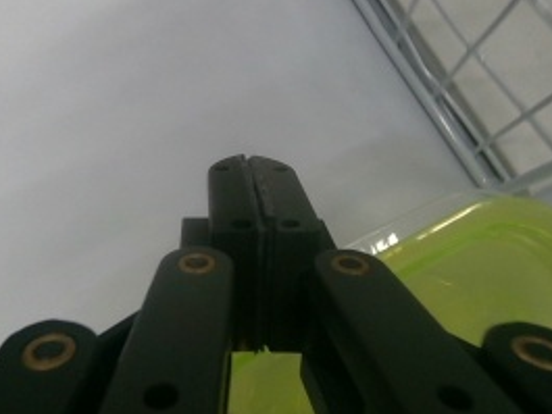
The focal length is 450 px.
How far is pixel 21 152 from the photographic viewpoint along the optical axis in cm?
16.1

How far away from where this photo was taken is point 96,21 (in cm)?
17.5

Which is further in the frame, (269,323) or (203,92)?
(203,92)

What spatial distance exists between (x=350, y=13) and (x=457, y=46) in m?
0.04

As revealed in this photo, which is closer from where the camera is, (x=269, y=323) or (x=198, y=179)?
(x=269, y=323)

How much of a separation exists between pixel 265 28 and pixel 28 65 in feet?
0.32

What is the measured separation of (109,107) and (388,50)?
0.11 m

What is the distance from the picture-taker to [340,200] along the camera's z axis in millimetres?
163

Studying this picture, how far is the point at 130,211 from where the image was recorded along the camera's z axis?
15.9 cm

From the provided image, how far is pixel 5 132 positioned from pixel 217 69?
0.09 meters

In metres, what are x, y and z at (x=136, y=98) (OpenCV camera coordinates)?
(-0.054, -0.042, 0.169)

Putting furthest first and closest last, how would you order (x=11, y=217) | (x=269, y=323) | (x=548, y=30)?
1. (x=548, y=30)
2. (x=11, y=217)
3. (x=269, y=323)

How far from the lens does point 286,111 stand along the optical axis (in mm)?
170

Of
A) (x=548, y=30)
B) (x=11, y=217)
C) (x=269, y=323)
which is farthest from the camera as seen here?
(x=548, y=30)

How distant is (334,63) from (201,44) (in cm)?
5.2

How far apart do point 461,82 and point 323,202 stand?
6.8cm

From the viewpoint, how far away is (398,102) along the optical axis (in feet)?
0.56

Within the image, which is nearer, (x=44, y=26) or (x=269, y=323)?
(x=269, y=323)

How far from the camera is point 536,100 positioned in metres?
0.17

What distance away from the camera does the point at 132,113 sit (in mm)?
168

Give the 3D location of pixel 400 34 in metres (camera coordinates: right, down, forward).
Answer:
(0.045, -0.064, 0.174)

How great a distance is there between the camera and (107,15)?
0.18 m

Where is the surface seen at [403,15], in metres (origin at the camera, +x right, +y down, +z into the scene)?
(0.047, -0.073, 0.179)
